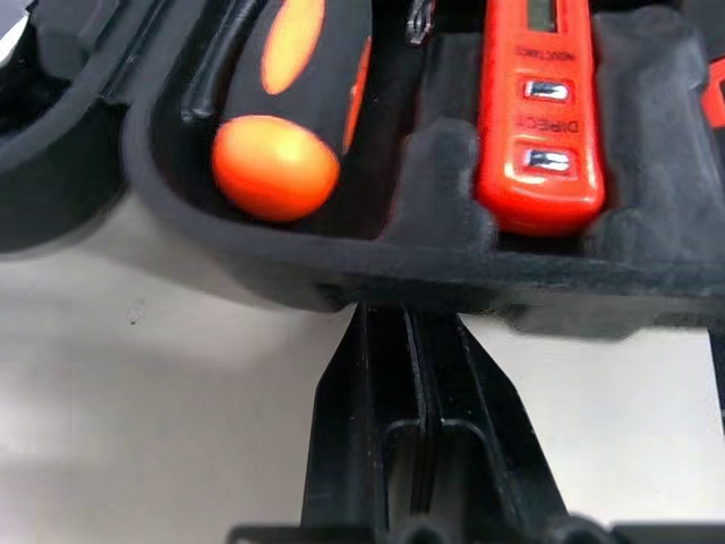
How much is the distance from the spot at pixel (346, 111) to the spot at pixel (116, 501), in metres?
0.088
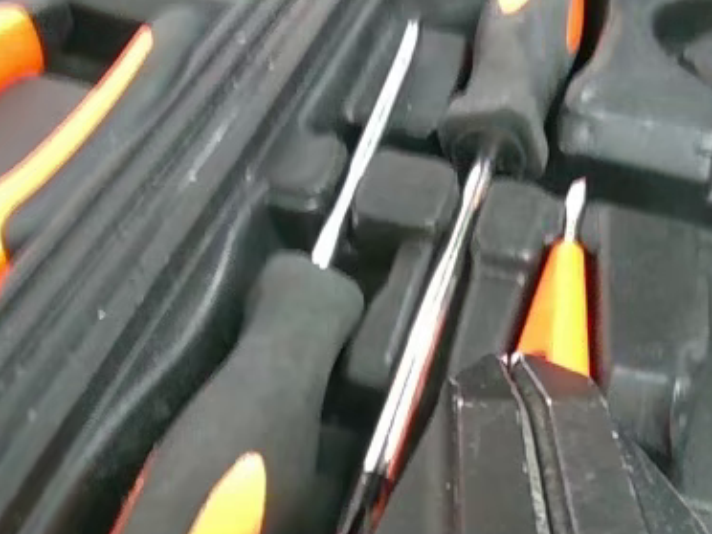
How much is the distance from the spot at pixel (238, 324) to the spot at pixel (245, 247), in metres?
0.015
